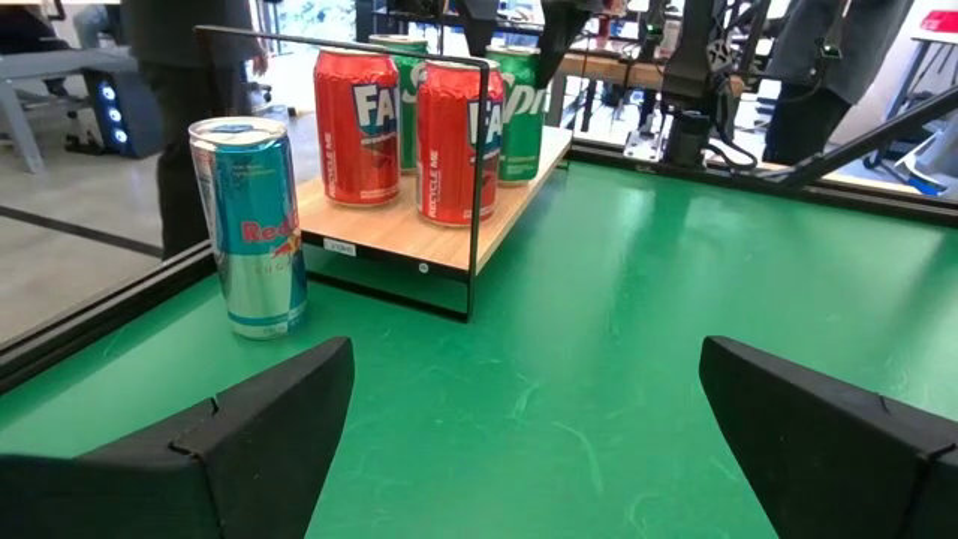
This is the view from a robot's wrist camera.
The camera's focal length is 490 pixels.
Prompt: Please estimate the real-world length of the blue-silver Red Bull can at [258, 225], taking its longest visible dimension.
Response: 5.6 inches

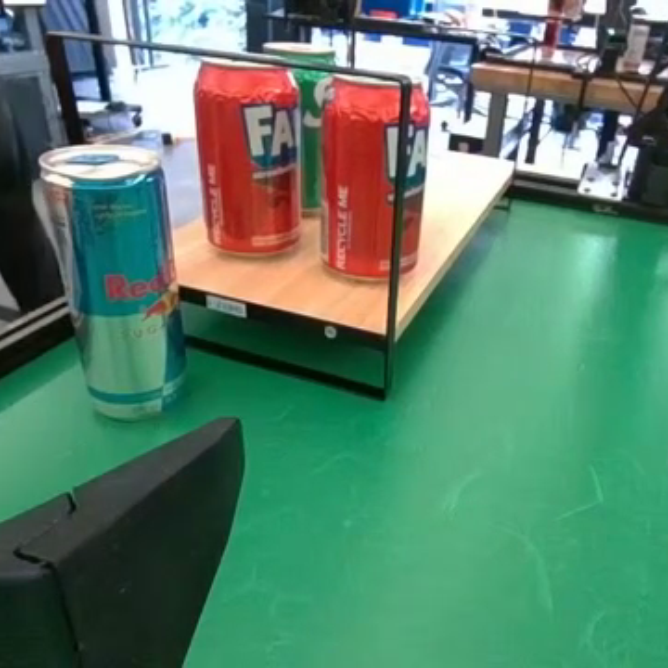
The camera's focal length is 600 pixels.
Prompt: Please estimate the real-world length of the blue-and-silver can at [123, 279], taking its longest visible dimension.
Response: 5.6 inches

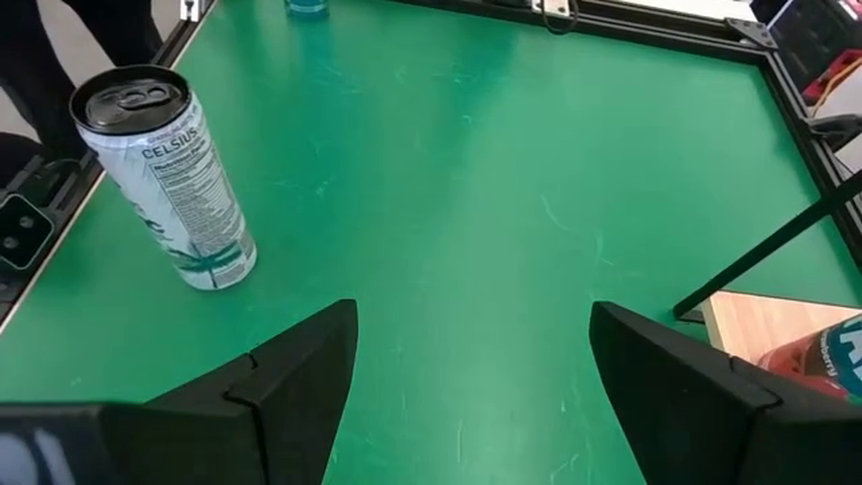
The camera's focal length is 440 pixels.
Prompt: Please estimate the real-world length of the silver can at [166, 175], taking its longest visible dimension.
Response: 6.1 inches

